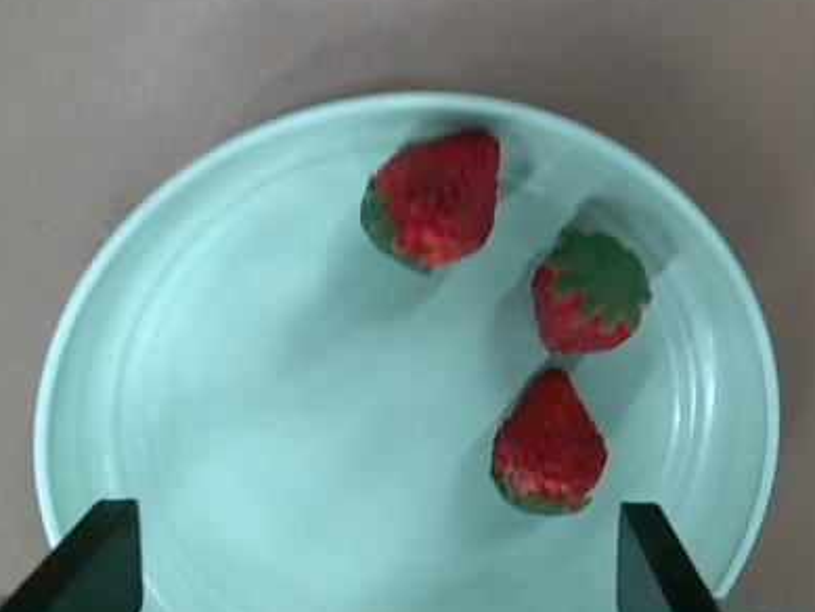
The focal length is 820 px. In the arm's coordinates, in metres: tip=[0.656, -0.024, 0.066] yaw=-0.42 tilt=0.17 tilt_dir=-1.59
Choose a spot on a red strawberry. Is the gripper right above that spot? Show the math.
Red strawberry: at (430, 202)
Where the gripper would land: (381, 372)
Offset right in the picture ≈ 0.014 m
Offset up in the picture ≈ 0.054 m
Picture right, in the arm's axes = (cos(yaw), sin(yaw)) = (cos(-0.42), sin(-0.42)) = (0.913, -0.408)
Picture up, in the arm's axes = (-sin(yaw), cos(yaw)) = (0.408, 0.913)
Move = offset right · picture right + offset up · picture up = 0.014 · (0.913, -0.408) + 0.054 · (0.408, 0.913) = (0.035, 0.044) m
New position = tip + move = (0.656, -0.024) + (0.035, 0.044) = (0.691, 0.020) m
Length of the move = √(0.035² + 0.044²) = 0.056 m
Lined up (within 0.02 m)? 0.056 ≥ 0.02, so no
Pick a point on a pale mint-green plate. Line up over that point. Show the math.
Pale mint-green plate: at (294, 397)
Where the gripper would land: (381, 372)
Offset right in the picture ≈ -0.025 m
Offset up in the picture ≈ -0.006 m
Picture right, in the arm's axes = (cos(yaw), sin(yaw)) = (cos(-0.42), sin(-0.42)) = (0.913, -0.408)
Picture up, in the arm's axes = (-sin(yaw), cos(yaw)) = (0.408, 0.913)
Move = offset right · picture right + offset up · picture up = -0.025 · (0.913, -0.408) + (-0.006) · (0.408, 0.913) = (-0.025, 0.005) m
New position = tip + move = (0.656, -0.024) + (-0.025, 0.005) = (0.631, -0.019) m
Length of the move = √((-0.025)² + 0.005²) = 0.025 m
Lined up before moving (within 0.02 m)? 0.025 ≥ 0.02, so no
